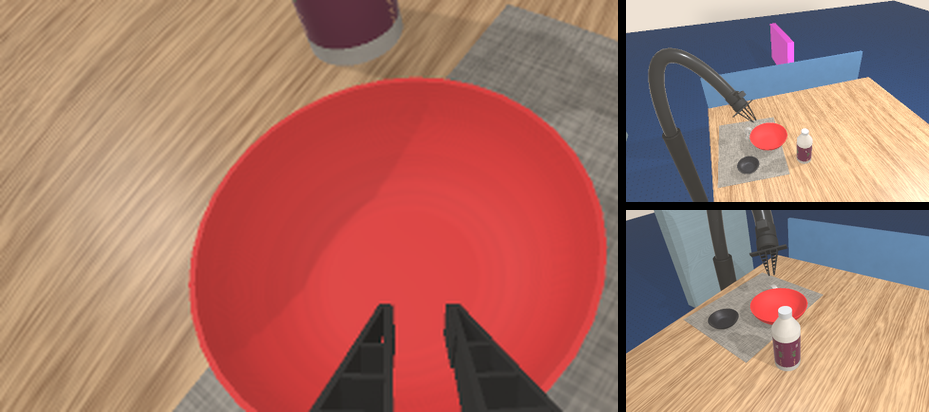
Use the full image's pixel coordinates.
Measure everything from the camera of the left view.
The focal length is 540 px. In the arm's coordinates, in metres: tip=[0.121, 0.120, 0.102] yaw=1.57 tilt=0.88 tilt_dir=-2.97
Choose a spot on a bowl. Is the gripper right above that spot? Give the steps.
Bowl: pixel (403, 235)
Where the gripper would land if it went straight down: (451, 397)
Gap right in the image ≈ -0.021 m
Gap up in the image ≈ 0.084 m
Image right, in the arm's axes = (cos(yaw), sin(yaw)) = (cos(1.57), sin(1.57)) = (0.001, 1.000)
Image up, in the arm's axes = (-sin(yaw), cos(yaw)) = (-1.000, 0.001)
Move = gap right × image right + gap up × image up = -0.021 × (0.001, 1.000) + 0.084 × (-1.000, 0.001) = (-0.084, -0.021) m
Goal = tip + move = (0.121, 0.120) + (-0.084, -0.021) = (0.037, 0.099) m
Length of the move = √((-0.084)² + (-0.021)²) = 0.087 m
Lined up (within 0.02 m)? 0.087 ≥ 0.02, so no
